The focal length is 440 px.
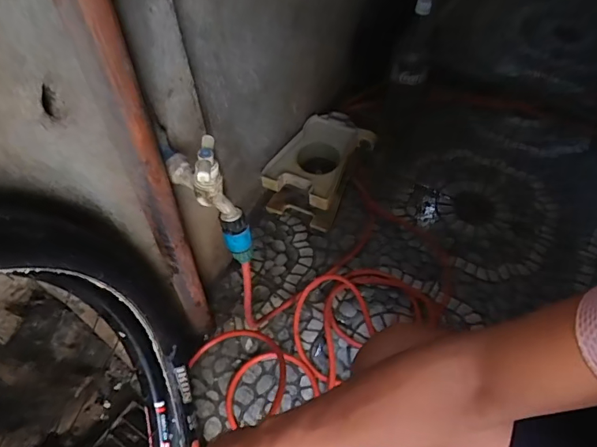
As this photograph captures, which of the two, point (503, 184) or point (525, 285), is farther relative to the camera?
point (503, 184)

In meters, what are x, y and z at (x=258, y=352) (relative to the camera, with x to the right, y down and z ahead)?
(-0.076, 0.245, 0.840)

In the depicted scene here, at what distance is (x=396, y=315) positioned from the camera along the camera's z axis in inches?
34.15

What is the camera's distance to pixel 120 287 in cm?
53.6

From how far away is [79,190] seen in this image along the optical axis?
0.50 m

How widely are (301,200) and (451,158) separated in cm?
38.9

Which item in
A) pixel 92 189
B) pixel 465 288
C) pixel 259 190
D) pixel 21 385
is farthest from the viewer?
pixel 259 190

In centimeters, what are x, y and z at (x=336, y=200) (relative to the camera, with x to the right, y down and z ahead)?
(8.9, -5.4, 103.9)

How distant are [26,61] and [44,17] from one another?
4.1cm

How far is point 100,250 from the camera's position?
1.700 feet

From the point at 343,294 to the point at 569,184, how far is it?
61.8 centimetres

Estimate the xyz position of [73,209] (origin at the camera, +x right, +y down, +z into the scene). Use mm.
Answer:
(-253, -15, 496)

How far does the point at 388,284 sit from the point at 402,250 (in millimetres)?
101

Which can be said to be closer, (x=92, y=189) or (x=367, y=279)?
(x=92, y=189)

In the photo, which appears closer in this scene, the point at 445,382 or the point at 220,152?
the point at 445,382

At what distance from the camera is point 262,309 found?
88.4cm

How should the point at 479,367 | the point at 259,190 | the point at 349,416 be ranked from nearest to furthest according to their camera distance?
1. the point at 479,367
2. the point at 349,416
3. the point at 259,190

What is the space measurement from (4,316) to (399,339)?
48.5cm

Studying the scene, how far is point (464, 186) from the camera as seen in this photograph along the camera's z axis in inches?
41.84

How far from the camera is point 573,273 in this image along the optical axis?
889 millimetres

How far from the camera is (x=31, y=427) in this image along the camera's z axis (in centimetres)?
60.4

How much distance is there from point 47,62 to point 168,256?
0.29 metres

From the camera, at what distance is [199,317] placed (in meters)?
0.78
